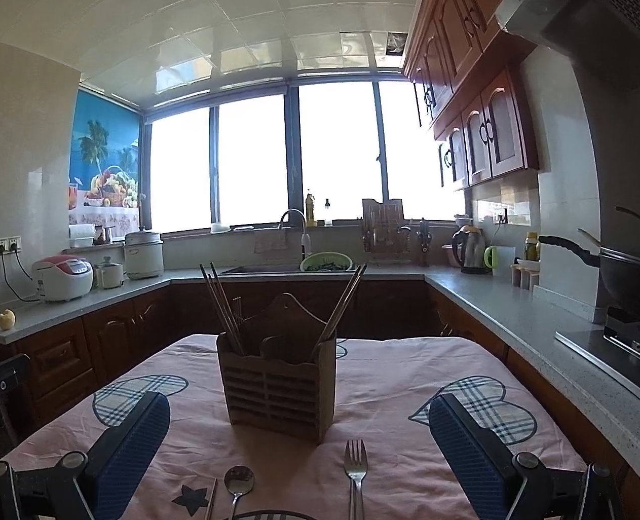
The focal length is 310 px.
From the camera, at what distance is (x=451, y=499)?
0.230 metres

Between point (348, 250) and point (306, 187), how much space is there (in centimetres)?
60.3

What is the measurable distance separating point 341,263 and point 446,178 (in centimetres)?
93.5

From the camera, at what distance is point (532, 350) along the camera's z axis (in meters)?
0.494

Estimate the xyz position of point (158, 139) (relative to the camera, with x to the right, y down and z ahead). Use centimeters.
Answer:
(-141.9, -114.2, 240.7)

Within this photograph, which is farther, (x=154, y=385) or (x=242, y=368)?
(x=154, y=385)

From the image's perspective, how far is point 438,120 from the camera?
1686 millimetres

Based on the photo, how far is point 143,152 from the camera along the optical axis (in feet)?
7.717

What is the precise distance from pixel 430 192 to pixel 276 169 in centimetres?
119.6

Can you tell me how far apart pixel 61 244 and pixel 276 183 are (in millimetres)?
1611

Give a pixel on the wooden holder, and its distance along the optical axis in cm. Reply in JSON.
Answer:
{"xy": [278, 386], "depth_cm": 36.8}

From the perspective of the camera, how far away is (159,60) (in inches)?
62.81

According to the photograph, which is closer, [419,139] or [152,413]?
[152,413]

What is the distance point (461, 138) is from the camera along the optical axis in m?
1.559

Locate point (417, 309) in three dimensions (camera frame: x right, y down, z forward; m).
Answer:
(0.516, 0.252, 1.579)

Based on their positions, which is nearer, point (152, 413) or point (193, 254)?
point (152, 413)

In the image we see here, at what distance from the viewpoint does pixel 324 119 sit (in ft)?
7.530

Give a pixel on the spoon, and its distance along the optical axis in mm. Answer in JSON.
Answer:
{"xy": [230, 518], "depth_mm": 218}

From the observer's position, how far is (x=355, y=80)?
2.187 meters
